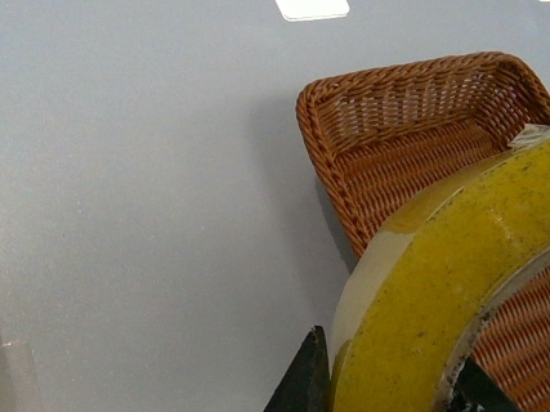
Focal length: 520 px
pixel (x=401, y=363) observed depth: 2.9in
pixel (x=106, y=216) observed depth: 15.9in
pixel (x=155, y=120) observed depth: 17.9in
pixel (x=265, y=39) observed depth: 20.6in
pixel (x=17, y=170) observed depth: 16.0in
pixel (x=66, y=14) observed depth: 19.3in
